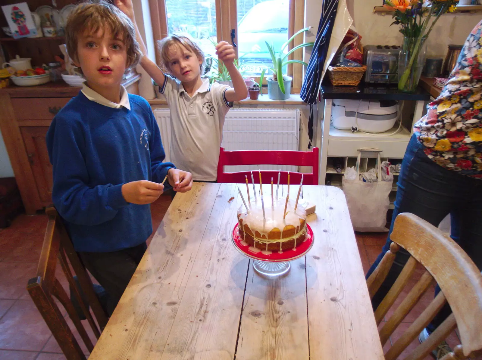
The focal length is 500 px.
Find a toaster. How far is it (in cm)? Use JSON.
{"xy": [382, 63], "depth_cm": 281.8}
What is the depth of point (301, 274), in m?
1.66
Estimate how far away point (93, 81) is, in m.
1.71
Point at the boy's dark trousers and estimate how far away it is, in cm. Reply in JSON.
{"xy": [113, 271], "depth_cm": 185.0}
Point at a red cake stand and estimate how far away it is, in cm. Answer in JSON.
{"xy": [272, 258], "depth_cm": 155.3}
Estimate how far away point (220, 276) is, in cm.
165.7
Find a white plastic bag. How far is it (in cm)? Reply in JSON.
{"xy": [367, 200], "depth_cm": 287.2}
